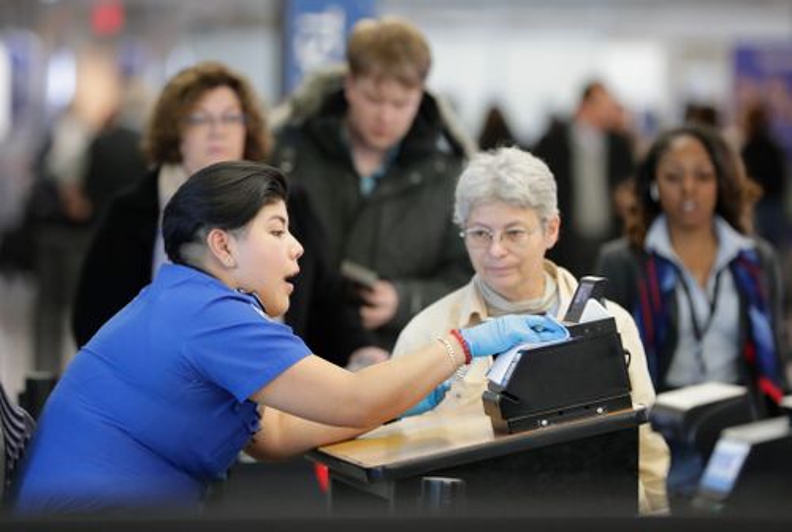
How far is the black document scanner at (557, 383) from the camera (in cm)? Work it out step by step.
Endpoints: (483, 393), (628, 362)
Physical span ≈ 27.1 cm
Span in the image = sqrt((628 - 483)^2 + (393 - 362)^2) = 148 px
Focal length ≈ 2640 px
Distance = focal length * physical span / span in the image = 2640 * 27.1 / 148 = 483.4 cm
